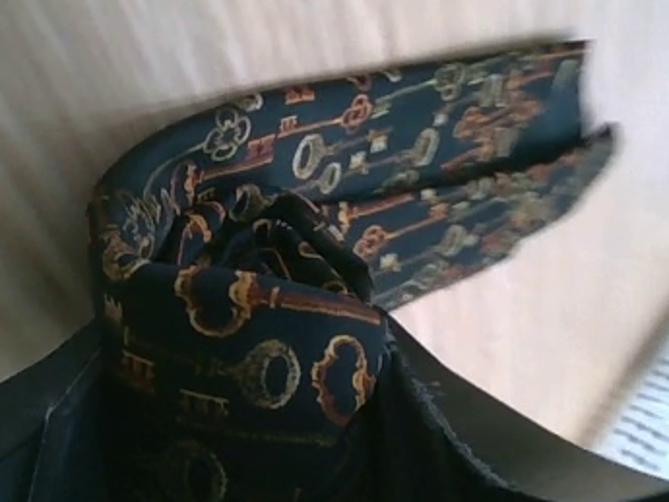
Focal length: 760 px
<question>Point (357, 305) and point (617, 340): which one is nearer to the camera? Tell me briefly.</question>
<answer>Going with point (357, 305).</answer>
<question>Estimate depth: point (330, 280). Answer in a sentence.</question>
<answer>I'd estimate 13.8 cm.</answer>
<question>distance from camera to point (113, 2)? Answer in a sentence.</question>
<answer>It's 11.5 cm away.</answer>
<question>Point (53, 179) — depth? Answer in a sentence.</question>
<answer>That's 12.1 cm.</answer>
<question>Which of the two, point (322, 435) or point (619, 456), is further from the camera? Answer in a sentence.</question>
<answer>Point (619, 456) is further away.</answer>
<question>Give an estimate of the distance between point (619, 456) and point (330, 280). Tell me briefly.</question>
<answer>Roughly 47.6 cm in a straight line.</answer>
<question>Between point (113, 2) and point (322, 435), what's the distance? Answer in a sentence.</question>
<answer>My estimate is 7.3 cm.</answer>
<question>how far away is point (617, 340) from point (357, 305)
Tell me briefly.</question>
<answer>roughly 44.3 cm</answer>
